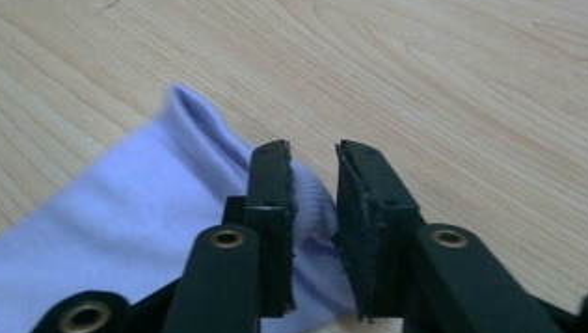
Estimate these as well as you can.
Is distance camera to pixel (546, 119) smaller than 110 mm? Return a boolean. False
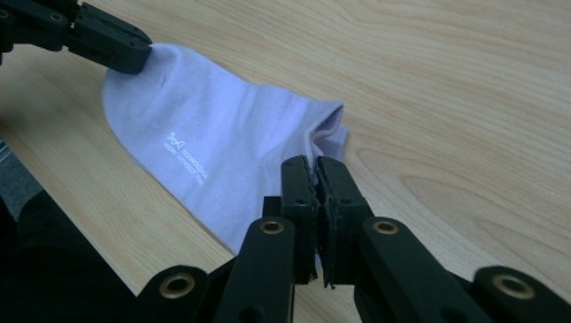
Is distance camera to pixel (314, 82) smaller than 100 mm? Return a boolean. False
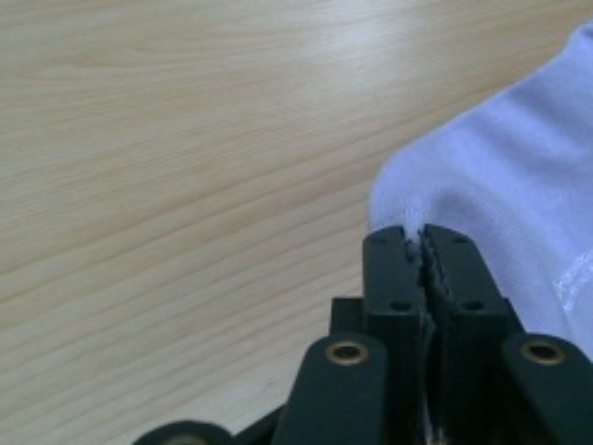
Is distance camera to pixel (243, 297) smaller than 80 mm? Return a boolean. False
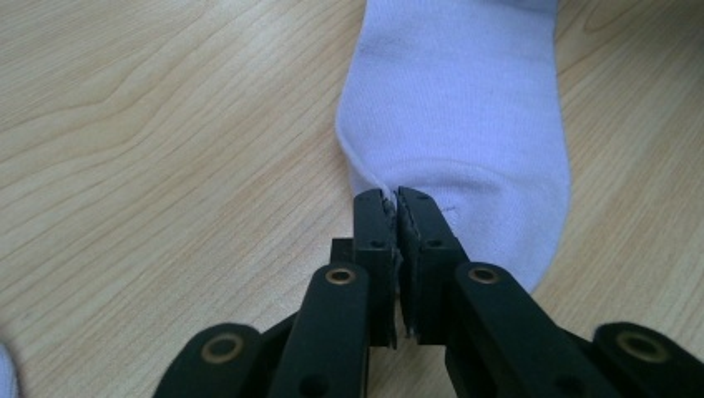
Is distance camera to pixel (5, 194) smaller than 200 mm? Return a boolean. True
